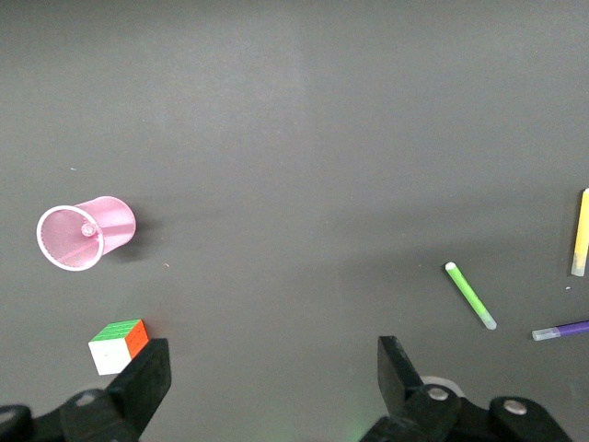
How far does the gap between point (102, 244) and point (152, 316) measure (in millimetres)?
179

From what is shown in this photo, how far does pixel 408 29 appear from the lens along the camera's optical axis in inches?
18.56

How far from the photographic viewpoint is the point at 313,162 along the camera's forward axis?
52.1 cm

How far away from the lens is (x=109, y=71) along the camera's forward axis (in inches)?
19.96

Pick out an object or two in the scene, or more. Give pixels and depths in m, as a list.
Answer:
- pink cup [85, 233]: 0.556 m
- puzzle cube [120, 343]: 0.552 m

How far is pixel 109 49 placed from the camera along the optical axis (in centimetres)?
50.0

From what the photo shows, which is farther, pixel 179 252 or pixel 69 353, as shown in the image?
pixel 69 353

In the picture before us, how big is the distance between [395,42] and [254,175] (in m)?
0.265

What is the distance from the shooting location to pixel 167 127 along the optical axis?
0.521m

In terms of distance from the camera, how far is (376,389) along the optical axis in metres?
0.605

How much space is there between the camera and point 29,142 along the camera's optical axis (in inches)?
21.19

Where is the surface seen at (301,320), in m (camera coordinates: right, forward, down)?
(0.007, 0.583, 0.157)

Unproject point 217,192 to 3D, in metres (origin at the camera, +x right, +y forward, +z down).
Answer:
(-0.121, 0.540, -0.049)

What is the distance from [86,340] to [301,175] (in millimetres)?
472

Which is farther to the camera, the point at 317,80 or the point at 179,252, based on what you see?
the point at 179,252

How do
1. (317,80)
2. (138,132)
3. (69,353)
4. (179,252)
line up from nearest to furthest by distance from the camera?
(317,80) → (138,132) → (179,252) → (69,353)

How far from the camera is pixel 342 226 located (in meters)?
0.541

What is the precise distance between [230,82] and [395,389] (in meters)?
0.476
